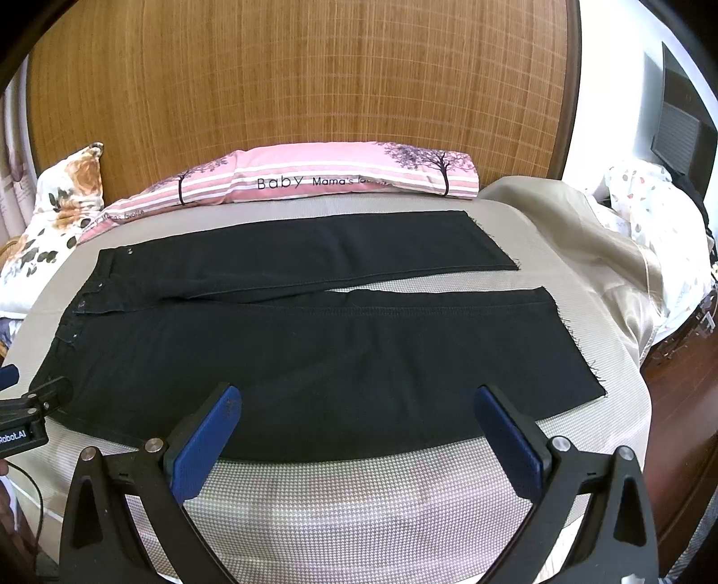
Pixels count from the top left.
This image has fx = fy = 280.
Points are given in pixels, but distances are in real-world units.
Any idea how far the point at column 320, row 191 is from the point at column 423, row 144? 0.329 meters
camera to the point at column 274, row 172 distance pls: 0.495 meters
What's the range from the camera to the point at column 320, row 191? 0.529 meters
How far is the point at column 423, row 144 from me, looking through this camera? 0.627 meters
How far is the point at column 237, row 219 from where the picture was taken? 0.479 meters
